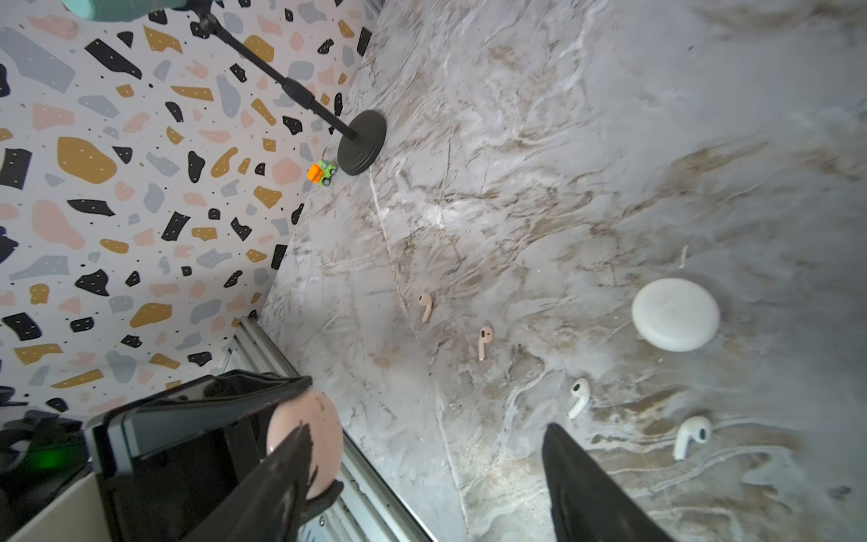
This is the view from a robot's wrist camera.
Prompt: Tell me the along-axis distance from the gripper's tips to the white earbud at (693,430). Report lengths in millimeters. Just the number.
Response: 72

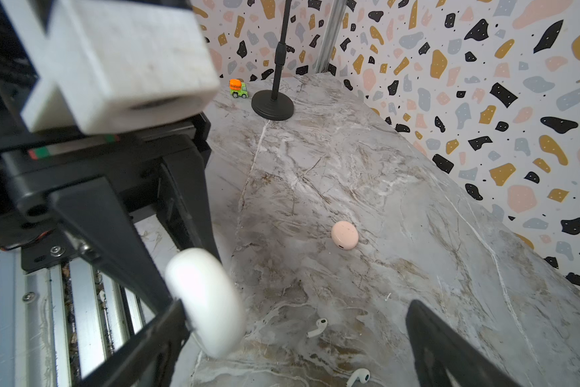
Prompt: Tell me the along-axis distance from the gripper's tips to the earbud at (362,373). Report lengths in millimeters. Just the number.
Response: 91

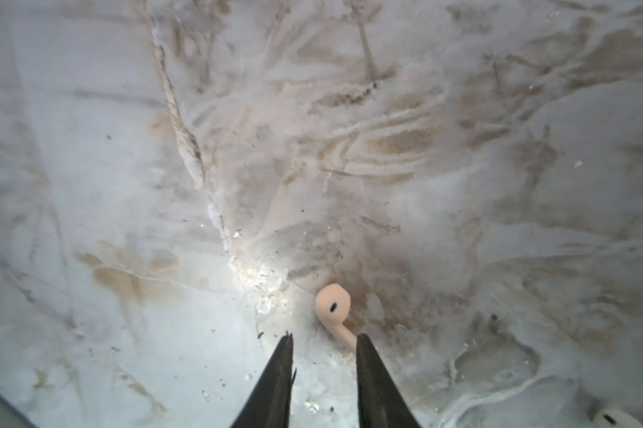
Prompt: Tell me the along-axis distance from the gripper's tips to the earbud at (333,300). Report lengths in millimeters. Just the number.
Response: 20

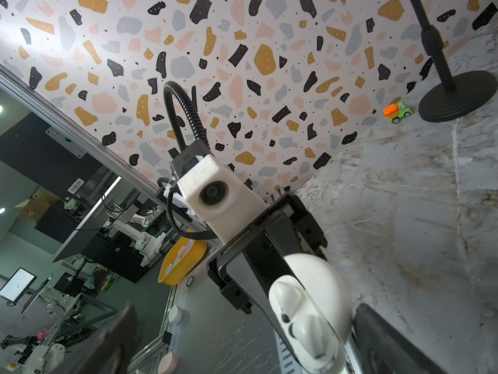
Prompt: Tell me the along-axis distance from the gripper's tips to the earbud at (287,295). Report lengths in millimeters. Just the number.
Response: 20

